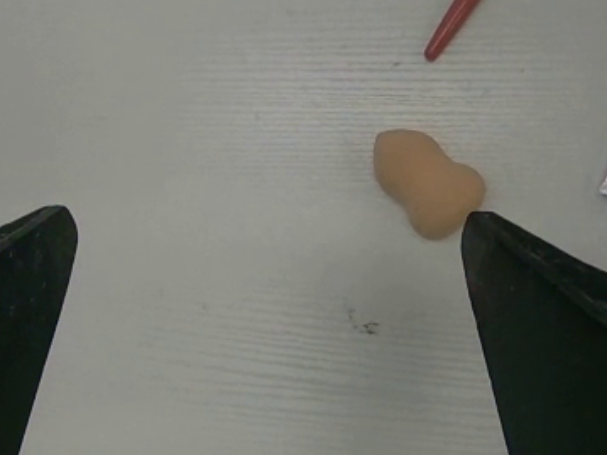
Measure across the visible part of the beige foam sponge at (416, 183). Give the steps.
True size ≈ 3.0 cm
Edges: (398, 202), (446, 154)
Size in pixels = √((446 - 398)² + (202 - 154)²) = 68 px
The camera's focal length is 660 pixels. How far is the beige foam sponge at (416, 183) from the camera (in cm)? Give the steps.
Depth = focal length · true size / size in pixels = 660 · 3.0 / 68 = 29.1 cm
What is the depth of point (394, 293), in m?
0.321
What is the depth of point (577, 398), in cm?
9.1
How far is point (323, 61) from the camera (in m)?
0.334
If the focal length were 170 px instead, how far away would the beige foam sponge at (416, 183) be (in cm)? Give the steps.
Depth = focal length · true size / size in pixels = 170 · 3.0 / 68 = 7.5 cm
